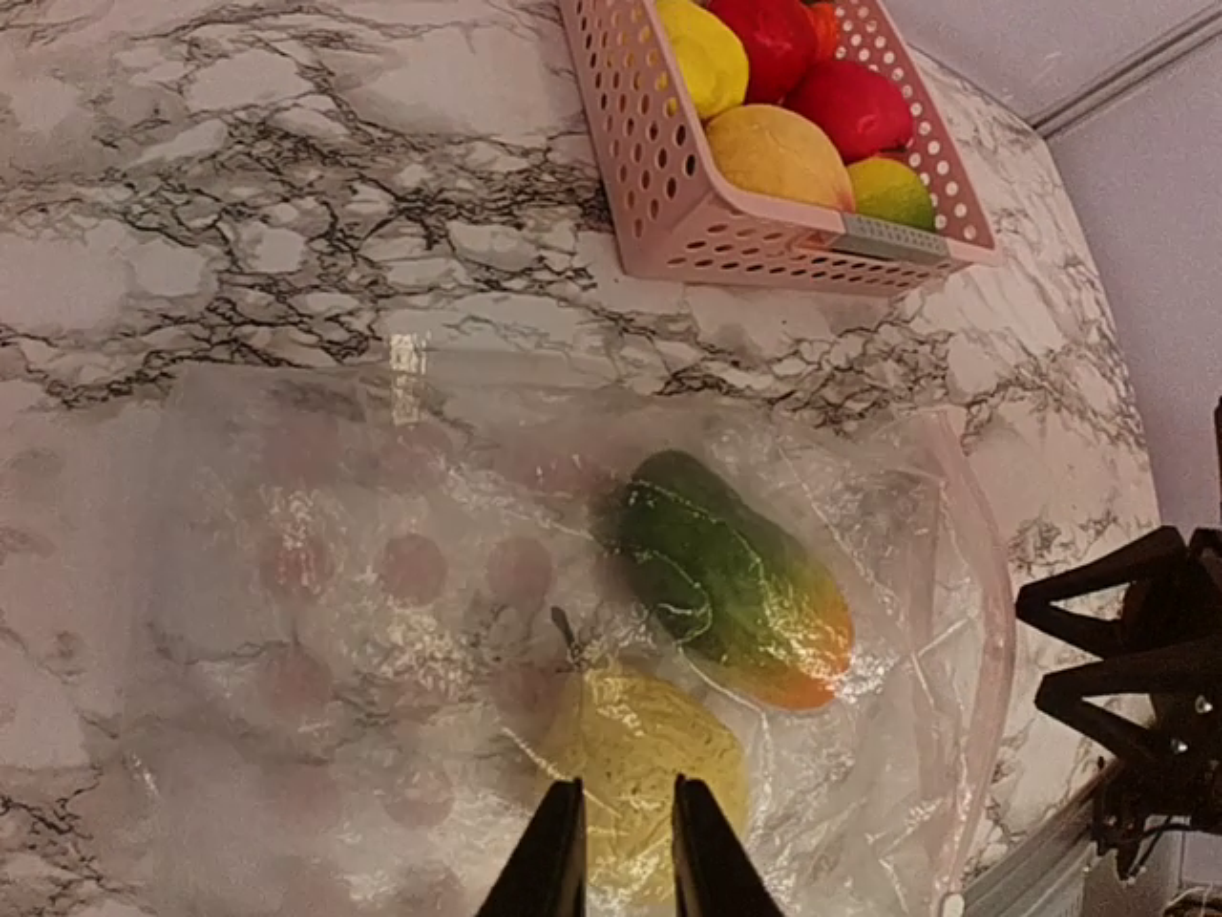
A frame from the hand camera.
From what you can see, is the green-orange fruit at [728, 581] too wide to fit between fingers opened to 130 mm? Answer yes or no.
No.
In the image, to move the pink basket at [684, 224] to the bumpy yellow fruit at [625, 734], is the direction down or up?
Down.
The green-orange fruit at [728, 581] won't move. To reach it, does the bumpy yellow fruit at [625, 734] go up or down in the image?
Up.
